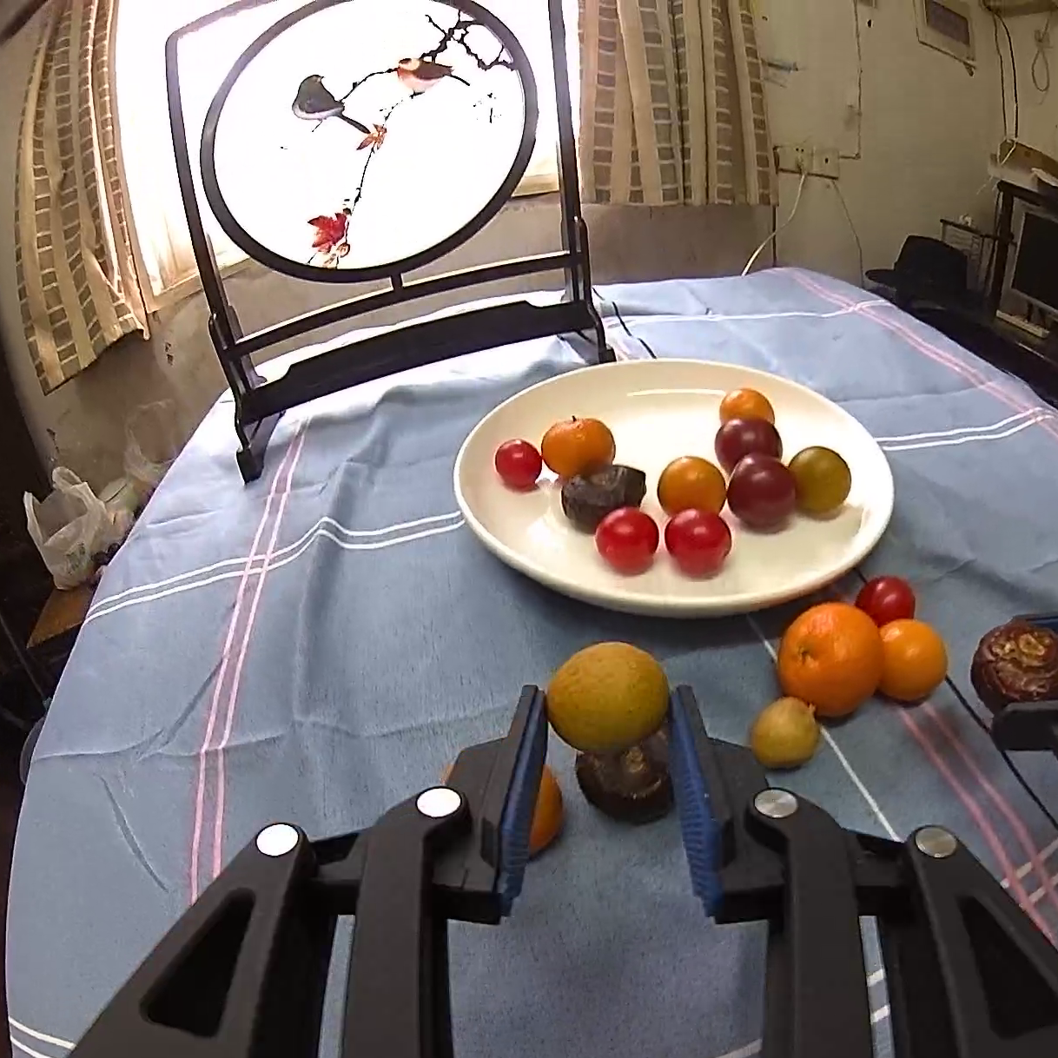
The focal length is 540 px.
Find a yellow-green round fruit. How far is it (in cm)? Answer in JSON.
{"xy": [610, 696], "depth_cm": 10.9}
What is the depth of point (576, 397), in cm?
37.3
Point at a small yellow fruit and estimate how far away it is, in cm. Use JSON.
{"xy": [783, 738], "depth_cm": 17.7}
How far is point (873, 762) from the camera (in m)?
0.184
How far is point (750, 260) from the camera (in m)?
1.095
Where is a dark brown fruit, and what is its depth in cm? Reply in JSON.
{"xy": [1020, 660], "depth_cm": 12.8}
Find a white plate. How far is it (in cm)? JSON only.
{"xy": [657, 409], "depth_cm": 37.7}
